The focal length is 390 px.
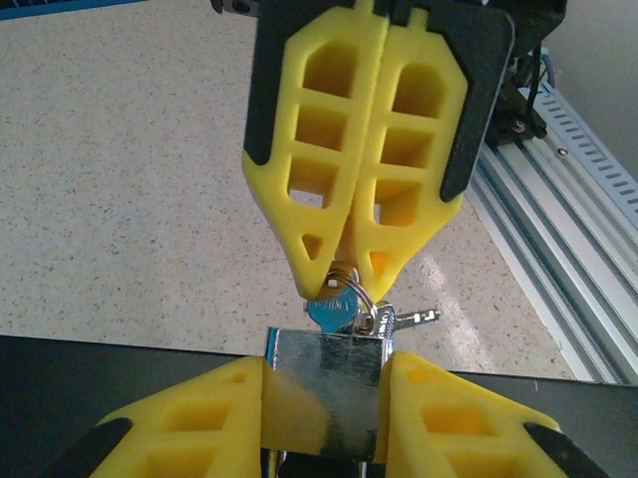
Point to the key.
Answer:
(332, 314)

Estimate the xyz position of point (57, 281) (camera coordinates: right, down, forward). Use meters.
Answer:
(-0.216, 0.035, 0.317)

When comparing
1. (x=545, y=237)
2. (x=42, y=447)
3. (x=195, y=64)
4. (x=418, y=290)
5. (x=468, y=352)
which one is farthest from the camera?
(x=195, y=64)

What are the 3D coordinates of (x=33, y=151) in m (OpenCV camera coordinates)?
(-0.288, -0.087, 0.387)

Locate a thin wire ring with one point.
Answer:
(368, 302)

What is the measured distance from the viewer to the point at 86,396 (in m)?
0.11

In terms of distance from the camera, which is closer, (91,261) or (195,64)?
(91,261)

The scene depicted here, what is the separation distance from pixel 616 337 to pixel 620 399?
0.24 metres

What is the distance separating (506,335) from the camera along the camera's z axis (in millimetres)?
304

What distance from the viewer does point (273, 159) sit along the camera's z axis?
8.3 centimetres

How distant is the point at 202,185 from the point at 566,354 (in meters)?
0.34

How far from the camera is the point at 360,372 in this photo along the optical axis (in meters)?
0.08

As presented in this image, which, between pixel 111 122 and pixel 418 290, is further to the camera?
pixel 111 122

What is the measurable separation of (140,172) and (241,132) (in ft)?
0.36

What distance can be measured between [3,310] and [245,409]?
1.100 feet

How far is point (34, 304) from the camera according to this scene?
306 mm

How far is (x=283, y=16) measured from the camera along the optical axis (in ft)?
0.25

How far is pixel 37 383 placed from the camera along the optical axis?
0.11 meters

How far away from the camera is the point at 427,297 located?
0.32m
